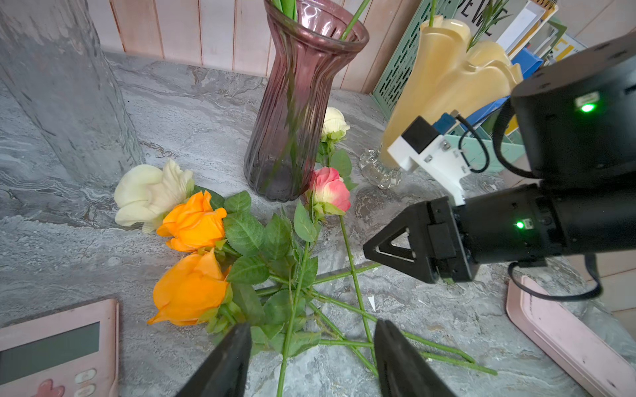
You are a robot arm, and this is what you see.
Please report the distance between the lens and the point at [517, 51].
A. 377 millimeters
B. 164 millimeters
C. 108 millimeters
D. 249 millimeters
A
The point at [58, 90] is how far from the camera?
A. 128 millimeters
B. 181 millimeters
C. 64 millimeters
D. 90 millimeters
B
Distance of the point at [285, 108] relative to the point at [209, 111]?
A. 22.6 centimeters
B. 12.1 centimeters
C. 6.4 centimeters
A
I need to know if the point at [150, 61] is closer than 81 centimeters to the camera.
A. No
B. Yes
B
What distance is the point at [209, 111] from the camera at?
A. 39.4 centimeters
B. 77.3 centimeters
A
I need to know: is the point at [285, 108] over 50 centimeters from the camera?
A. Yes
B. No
B
